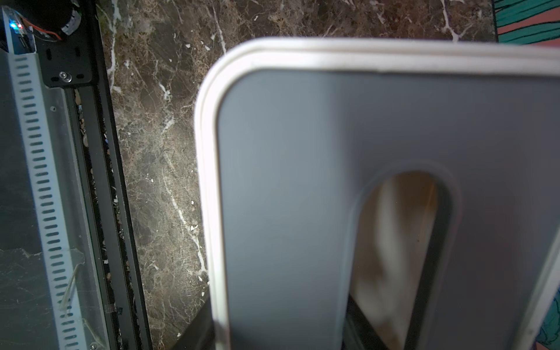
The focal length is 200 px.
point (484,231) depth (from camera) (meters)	0.062
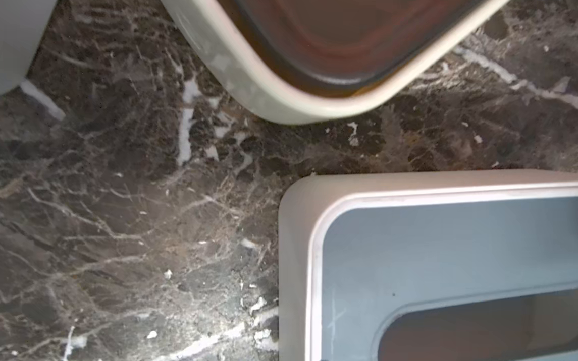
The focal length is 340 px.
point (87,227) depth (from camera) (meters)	0.160
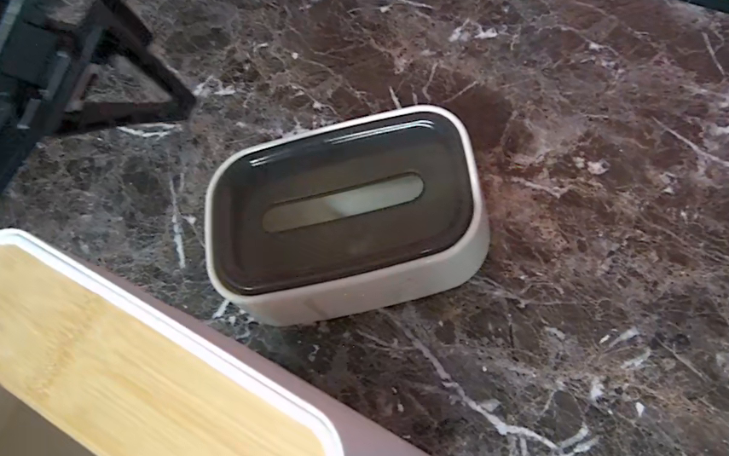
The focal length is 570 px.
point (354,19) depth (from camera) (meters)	0.564
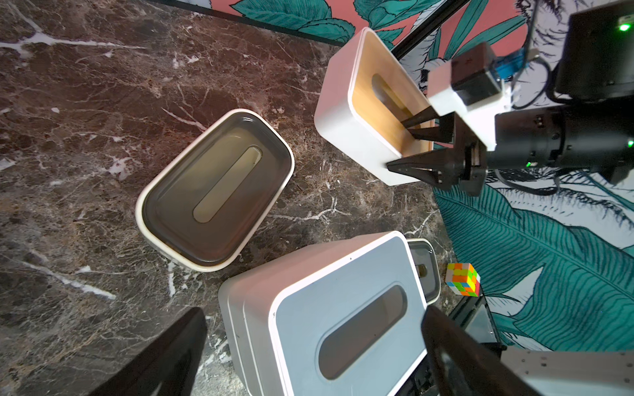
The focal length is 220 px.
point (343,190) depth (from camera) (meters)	0.470
